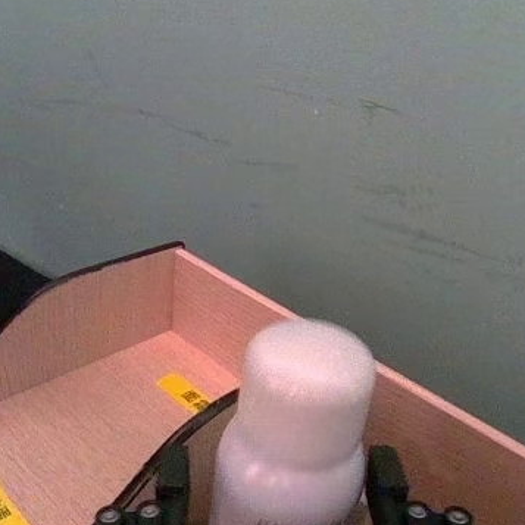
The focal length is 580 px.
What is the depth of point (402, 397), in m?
0.24
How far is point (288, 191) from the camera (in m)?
0.35
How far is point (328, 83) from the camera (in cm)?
31.1
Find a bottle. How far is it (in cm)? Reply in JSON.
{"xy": [290, 452], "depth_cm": 14.9}
